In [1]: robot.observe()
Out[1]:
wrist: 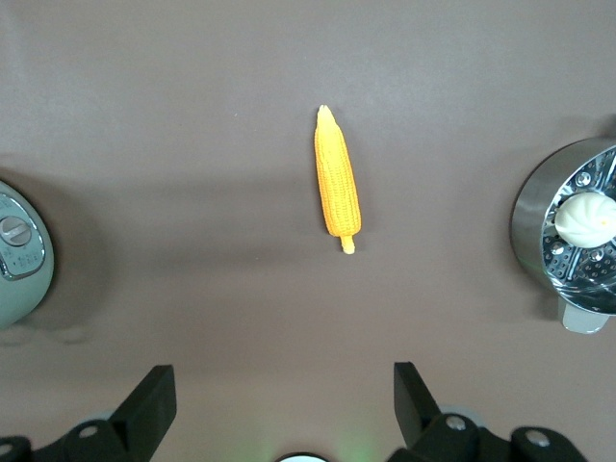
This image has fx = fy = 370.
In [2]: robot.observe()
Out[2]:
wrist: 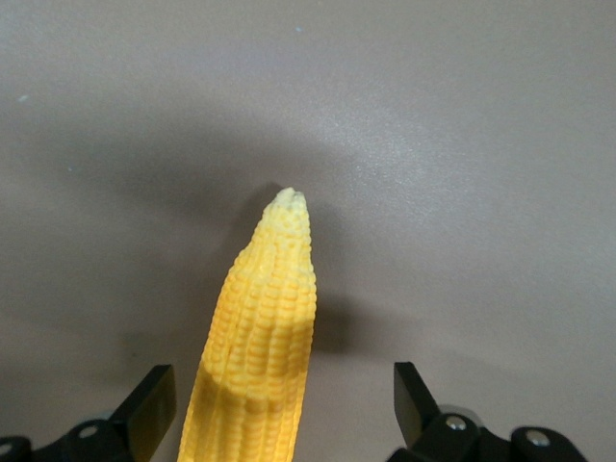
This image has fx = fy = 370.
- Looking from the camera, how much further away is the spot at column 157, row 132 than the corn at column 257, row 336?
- 2.8 centimetres.
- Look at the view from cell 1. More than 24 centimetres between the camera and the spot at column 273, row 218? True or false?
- True.
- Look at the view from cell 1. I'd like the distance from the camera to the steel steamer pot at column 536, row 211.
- 48.8 centimetres.
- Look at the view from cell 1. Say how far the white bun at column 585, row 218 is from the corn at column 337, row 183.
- 35.1 centimetres.
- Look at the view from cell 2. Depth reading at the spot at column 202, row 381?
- 14.1 centimetres.
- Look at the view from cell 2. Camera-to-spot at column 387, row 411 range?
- 18.7 centimetres.
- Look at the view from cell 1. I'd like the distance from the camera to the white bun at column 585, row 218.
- 51.3 centimetres.
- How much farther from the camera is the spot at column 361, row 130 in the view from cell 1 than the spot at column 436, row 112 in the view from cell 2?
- 35.7 centimetres.
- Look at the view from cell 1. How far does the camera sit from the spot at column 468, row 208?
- 54.2 centimetres.
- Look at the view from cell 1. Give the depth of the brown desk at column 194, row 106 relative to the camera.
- 51.7 centimetres.
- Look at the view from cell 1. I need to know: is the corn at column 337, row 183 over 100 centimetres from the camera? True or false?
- False.
